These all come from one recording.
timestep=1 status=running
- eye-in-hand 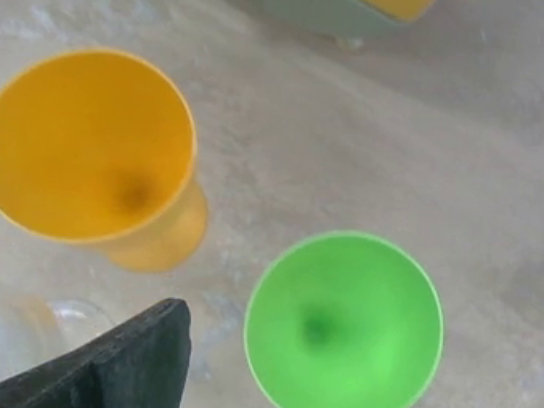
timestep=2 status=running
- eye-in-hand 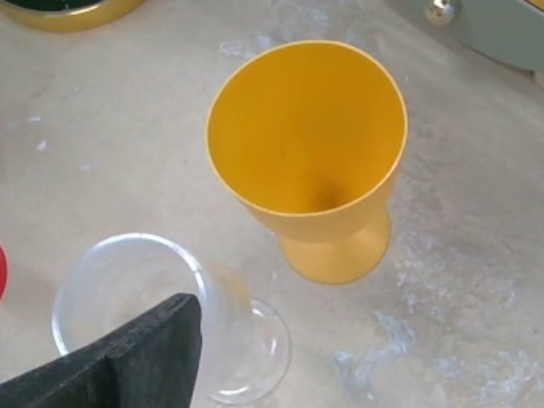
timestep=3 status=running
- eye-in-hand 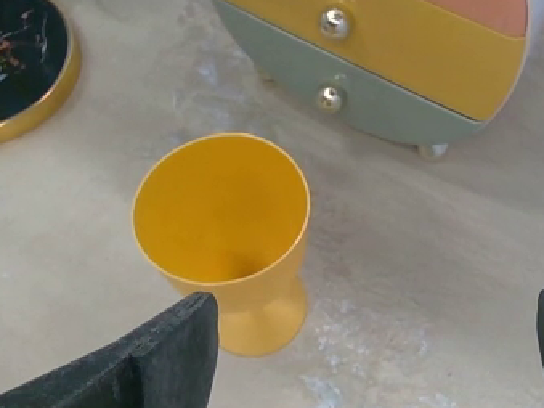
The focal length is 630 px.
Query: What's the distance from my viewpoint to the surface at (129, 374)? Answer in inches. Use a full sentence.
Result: The camera is separated from the surface at (129, 374) by 4.0 inches.
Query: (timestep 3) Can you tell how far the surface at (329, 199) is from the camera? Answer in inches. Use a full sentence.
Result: The photo places the surface at (329, 199) at a depth of 19.4 inches.
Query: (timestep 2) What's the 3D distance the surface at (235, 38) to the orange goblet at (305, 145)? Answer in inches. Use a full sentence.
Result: The real-world distance between the surface at (235, 38) and the orange goblet at (305, 145) is approximately 6.8 inches.
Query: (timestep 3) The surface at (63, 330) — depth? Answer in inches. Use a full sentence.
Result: Measured from the camera, the surface at (63, 330) is 18.3 inches away.
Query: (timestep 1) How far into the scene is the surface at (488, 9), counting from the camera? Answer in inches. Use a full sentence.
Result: Along the camera's viewing axis, the surface at (488, 9) is 18.7 inches out.
